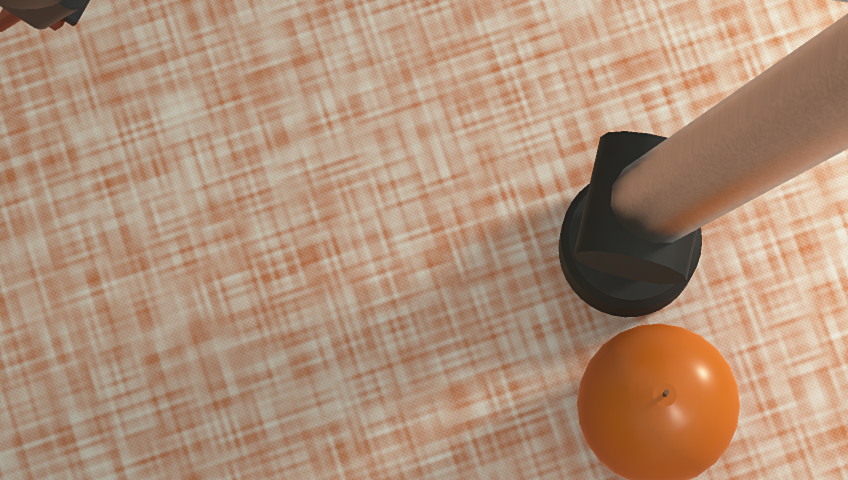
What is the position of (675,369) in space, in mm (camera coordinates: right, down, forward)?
(126, 65, 1150)

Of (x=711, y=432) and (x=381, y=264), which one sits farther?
(x=381, y=264)

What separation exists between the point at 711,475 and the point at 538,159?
0.639 feet

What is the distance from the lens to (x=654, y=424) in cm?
114.5

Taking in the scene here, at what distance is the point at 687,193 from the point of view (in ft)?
3.304

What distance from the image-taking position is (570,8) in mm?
1267

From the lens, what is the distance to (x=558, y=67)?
1.261 meters

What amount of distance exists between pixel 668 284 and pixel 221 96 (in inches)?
10.53

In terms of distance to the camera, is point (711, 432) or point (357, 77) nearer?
point (711, 432)

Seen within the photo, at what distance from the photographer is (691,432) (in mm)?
1147

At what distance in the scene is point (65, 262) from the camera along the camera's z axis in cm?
124.2

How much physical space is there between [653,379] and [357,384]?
0.170 metres

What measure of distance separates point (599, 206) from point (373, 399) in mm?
186

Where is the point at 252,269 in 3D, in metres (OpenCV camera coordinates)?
(-0.093, 0.016, 1.240)

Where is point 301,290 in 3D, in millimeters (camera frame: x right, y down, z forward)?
(-66, 27, 1237)

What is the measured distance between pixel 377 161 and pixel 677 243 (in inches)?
8.26

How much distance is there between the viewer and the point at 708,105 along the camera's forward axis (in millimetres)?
1255

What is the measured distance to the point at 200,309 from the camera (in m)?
1.236

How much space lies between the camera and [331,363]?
1229mm

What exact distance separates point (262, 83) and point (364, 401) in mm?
185
